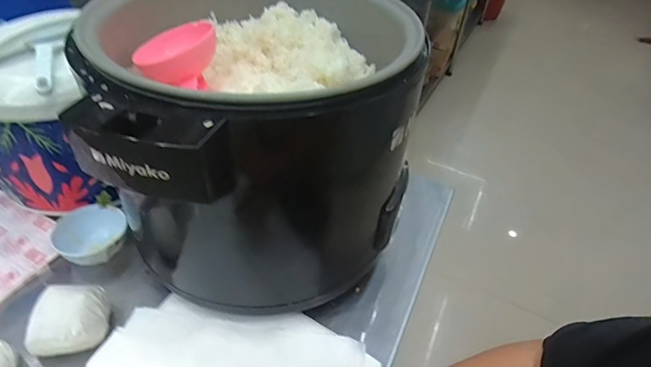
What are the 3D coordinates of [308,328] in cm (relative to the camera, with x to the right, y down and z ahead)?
(-2.1, 18.0, 51.2)

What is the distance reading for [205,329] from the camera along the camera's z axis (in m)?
0.505

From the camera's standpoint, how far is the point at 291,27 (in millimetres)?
524

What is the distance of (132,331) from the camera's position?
19.64 inches

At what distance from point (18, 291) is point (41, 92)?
26.4cm

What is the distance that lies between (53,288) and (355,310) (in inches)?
14.54

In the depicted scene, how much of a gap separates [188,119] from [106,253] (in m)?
0.321

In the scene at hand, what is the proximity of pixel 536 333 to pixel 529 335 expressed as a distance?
0.043m

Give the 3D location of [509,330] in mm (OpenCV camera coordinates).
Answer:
(662, 528, 1479)

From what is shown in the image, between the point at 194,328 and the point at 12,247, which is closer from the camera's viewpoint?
the point at 194,328

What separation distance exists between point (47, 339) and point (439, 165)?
2556 millimetres

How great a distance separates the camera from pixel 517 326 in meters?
1.508

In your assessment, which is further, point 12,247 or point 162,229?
point 12,247

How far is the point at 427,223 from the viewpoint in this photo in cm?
73.8

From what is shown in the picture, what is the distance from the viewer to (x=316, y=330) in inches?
20.13

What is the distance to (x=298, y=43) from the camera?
0.519 metres

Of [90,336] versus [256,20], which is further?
[256,20]

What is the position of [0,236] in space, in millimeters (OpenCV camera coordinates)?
(-474, 78, 601)

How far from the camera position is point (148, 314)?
0.519 m

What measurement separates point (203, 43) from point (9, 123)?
26.5cm

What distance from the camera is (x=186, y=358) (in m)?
0.482
